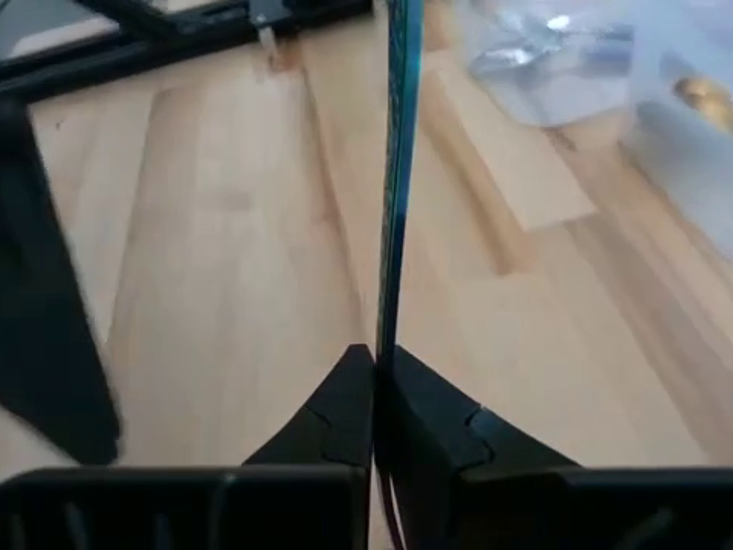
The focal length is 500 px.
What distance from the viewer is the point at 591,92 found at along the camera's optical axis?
330 millimetres

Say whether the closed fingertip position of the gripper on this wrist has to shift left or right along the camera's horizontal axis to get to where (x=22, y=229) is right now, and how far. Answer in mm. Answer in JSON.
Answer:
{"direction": "left", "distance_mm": 86}

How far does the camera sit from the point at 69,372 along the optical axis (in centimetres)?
11.4

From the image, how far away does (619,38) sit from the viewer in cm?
34.5

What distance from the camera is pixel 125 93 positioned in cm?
44.4

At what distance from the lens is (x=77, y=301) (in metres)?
0.117

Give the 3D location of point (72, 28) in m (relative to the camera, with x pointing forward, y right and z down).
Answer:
(0.553, -0.342, -0.287)

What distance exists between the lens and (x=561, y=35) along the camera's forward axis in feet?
1.153

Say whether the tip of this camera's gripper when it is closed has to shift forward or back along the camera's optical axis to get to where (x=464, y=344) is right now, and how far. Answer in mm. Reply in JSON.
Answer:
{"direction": "forward", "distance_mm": 123}

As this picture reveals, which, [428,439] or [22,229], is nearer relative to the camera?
[428,439]

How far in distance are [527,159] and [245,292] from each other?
0.606ft

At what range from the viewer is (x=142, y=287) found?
286 mm

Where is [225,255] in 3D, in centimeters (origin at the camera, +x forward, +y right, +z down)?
(29.2, -8.5, -1.1)

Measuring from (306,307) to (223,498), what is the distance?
0.225 m

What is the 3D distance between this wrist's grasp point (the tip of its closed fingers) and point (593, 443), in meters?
0.131

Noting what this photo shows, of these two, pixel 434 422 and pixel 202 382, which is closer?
pixel 434 422

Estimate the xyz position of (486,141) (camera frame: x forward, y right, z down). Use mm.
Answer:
(321, 76, -85)

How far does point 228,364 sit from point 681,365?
7.95 inches

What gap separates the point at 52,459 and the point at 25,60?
0.445m

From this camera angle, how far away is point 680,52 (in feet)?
0.767

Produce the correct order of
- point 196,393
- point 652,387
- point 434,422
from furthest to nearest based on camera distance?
point 196,393 → point 652,387 → point 434,422

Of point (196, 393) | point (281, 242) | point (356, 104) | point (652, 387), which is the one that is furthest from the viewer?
point (356, 104)

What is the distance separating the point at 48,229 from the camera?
4.55 inches

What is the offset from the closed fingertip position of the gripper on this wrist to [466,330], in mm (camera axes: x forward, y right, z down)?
(127, 43, 7)

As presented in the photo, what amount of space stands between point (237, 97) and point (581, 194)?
279mm

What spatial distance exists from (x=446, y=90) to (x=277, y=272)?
192mm
